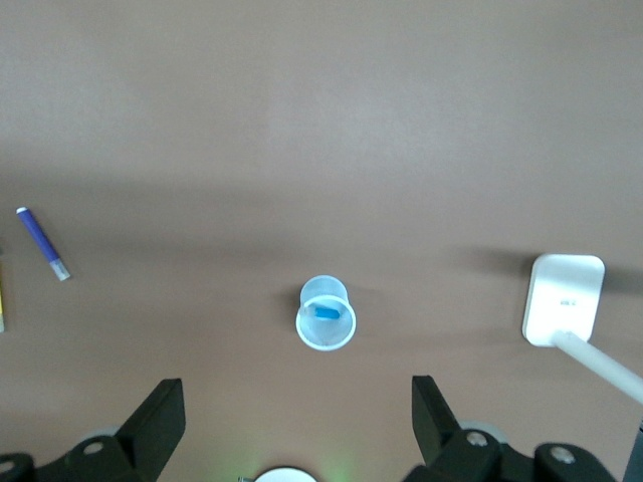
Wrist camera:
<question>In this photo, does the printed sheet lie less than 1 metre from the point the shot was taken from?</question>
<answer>Printed sheet not found</answer>
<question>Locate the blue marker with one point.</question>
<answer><326, 310></answer>
